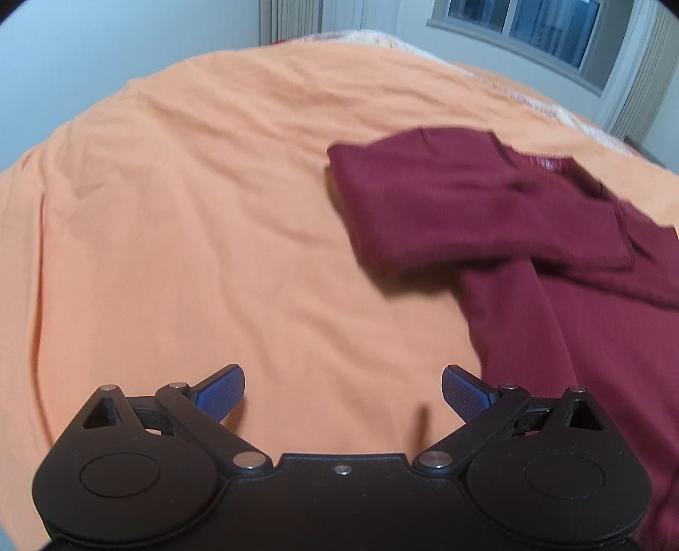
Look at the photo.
- Which one is deeper in the image, the surface at (116, 244) or the surface at (357, 101)?
- The surface at (357, 101).
- How far off is the surface at (341, 251) from whoever took this picture, in mm? A rough figure will do.
- Approx. 247 mm.
- Verify: the surface at (530, 142) has smaller depth from the camera than the surface at (314, 348). (Y/N)
- N.
- Please estimate how far the surface at (357, 101) lies from the surface at (314, 348). Report lengths in mm. A rough figure will do.
- Approx. 330 mm.
- What's the depth to the surface at (110, 349), in mm? A rough figure will do.
- Approx. 178 mm.
- Compute the depth of the surface at (292, 277) in camera coordinates. Report lengths in mm. A rough figure will do.
- Approx. 230 mm.
- How far are the surface at (292, 277) and the surface at (530, 142) from each other, in mm? A rough figure will do.
- Approx. 411 mm.
- Let me check the distance from the surface at (341, 251) to the surface at (110, 349). Report lengths in mm. A rough figure will do.
- Approx. 191 mm.
